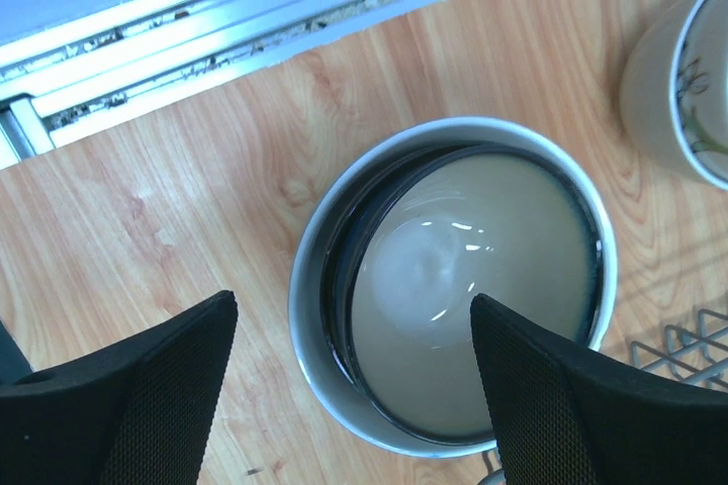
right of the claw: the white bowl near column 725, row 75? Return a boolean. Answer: True
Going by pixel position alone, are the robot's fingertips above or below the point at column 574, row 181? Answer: In the image, the robot's fingertips are below the point at column 574, row 181.
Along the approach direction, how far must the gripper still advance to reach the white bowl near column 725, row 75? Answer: Looks like 9.6 centimetres.
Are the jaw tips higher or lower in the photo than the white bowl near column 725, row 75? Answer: The jaw tips are lower in the photo.
